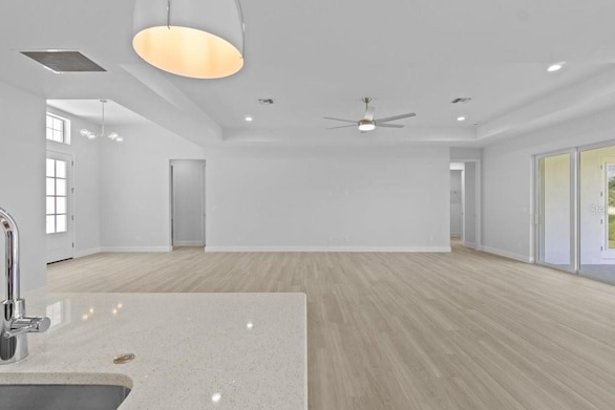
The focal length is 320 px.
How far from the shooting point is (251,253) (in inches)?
317

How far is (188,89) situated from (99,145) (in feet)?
15.6

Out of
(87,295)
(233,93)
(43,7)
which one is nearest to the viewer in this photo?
(87,295)

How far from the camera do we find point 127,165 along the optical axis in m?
8.30

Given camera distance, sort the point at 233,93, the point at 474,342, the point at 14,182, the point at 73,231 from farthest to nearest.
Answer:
1. the point at 73,231
2. the point at 233,93
3. the point at 14,182
4. the point at 474,342

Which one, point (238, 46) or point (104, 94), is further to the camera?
point (104, 94)

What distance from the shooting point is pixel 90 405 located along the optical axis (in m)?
0.76

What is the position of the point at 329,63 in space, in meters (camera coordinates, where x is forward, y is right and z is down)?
(3.27, 0.22, -1.43)

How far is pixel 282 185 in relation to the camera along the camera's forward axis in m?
8.47

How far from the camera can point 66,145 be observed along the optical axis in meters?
7.14

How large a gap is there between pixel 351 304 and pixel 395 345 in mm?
1155

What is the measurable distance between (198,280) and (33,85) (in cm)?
339

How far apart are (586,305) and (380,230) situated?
188 inches

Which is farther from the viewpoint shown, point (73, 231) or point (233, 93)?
point (73, 231)

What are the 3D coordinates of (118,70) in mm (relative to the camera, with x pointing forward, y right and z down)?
(3523, -2067, -1464)

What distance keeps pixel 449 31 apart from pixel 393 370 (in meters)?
2.75

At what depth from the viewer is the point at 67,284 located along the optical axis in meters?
5.01

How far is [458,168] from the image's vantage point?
11.1 meters

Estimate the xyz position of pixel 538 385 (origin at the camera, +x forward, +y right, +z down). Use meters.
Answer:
(2.22, 1.61, 1.25)

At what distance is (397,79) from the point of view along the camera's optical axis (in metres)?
4.56

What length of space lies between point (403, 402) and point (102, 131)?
329 inches

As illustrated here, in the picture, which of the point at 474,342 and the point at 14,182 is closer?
the point at 474,342

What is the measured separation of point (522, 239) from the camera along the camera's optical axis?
6.98m
